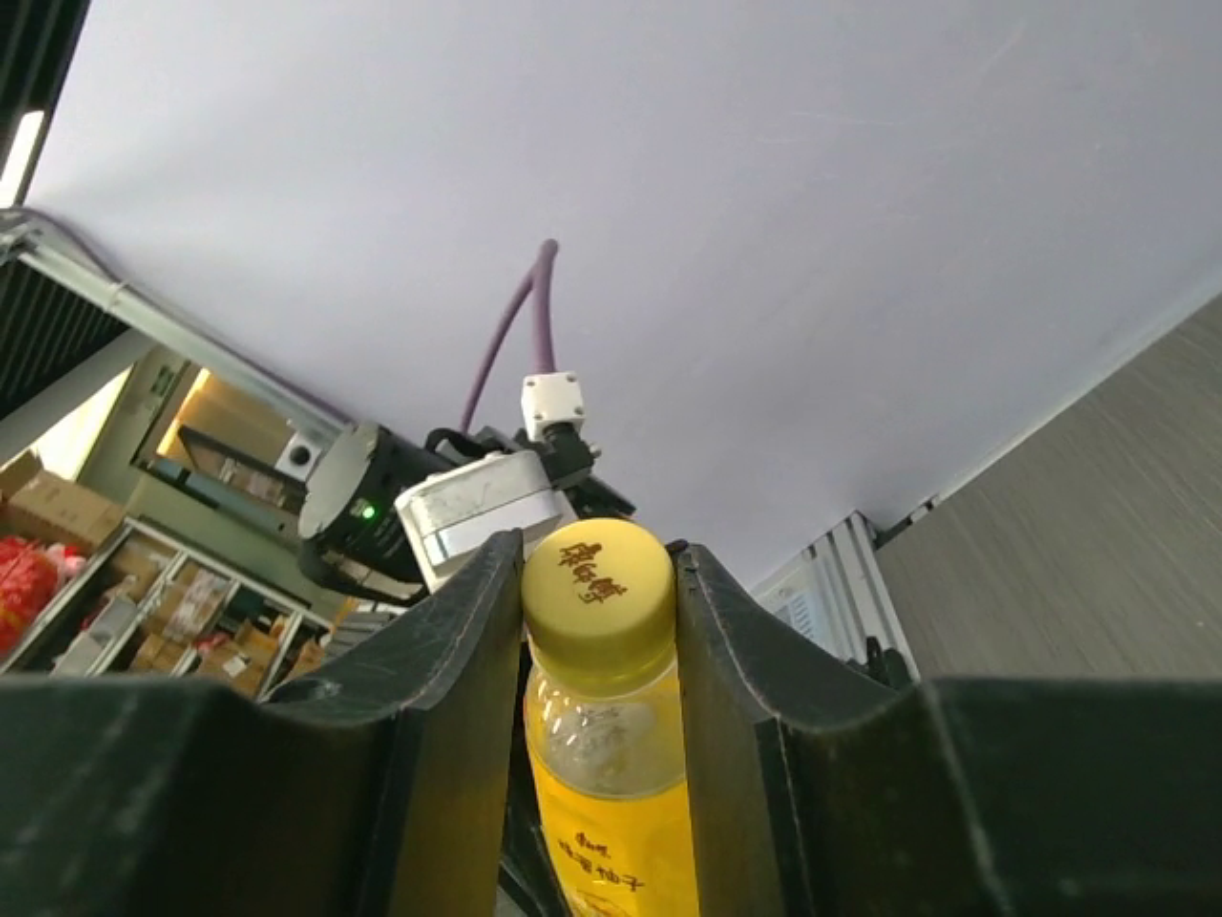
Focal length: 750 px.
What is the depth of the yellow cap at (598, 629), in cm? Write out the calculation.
Actual size ≈ 3.6 cm
Endpoints: (598, 520), (598, 696)
Size in pixels = 696 - 520 = 176 px
Distance = focal length * actual size / size in pixels = 750 * 3.6 / 176 = 15.3 cm
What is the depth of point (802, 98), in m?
0.667
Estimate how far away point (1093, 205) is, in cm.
70.6
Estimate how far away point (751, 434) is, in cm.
87.1
